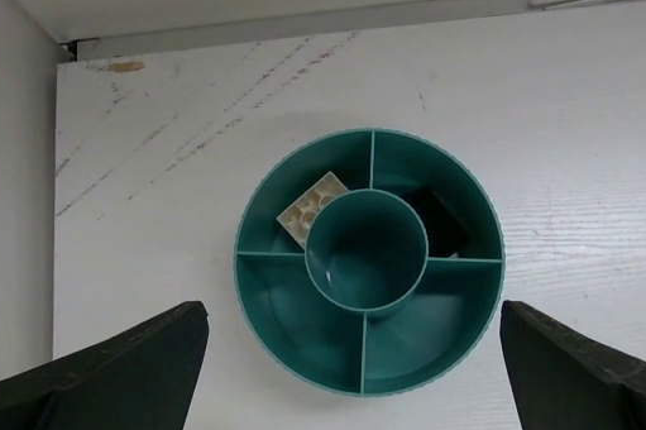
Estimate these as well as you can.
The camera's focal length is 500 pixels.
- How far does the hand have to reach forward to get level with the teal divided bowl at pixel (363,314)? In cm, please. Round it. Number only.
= 6
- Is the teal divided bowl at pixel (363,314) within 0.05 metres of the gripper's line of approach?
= No.
